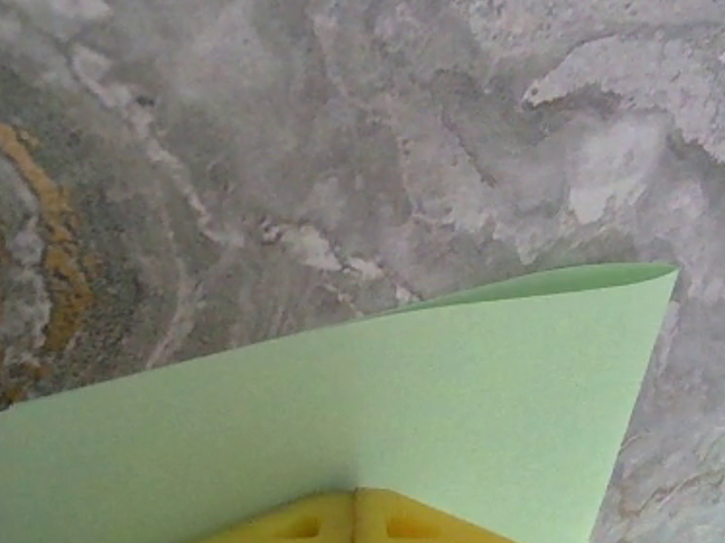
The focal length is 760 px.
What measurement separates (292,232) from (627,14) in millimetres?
58

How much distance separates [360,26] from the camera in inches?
2.75

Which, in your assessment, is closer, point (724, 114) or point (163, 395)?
point (163, 395)

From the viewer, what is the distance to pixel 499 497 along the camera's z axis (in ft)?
0.391

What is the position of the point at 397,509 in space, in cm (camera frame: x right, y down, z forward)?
(0.4, 2.6, 8.4)

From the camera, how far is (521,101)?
90 millimetres

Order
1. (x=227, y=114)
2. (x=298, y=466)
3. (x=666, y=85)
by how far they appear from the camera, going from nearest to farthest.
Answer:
1. (x=227, y=114)
2. (x=298, y=466)
3. (x=666, y=85)

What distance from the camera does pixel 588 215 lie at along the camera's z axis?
110mm

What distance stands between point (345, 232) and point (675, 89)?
66 mm

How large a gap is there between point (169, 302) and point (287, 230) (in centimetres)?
1.3

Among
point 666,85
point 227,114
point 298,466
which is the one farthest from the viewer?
point 666,85

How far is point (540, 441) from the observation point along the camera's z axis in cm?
12.2

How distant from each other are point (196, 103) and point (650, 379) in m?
0.115

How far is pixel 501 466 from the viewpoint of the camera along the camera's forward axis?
0.381 feet

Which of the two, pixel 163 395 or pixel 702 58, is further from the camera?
pixel 702 58

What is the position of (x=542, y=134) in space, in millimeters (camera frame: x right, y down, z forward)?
(22, -17, 95)

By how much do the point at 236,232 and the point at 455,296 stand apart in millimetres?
35

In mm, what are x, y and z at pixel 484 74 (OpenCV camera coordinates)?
(13, -22, 84)

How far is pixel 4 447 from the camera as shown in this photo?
0.196ft

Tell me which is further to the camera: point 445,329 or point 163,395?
point 445,329

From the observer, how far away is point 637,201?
4.68 inches

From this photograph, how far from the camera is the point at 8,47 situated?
5.0cm
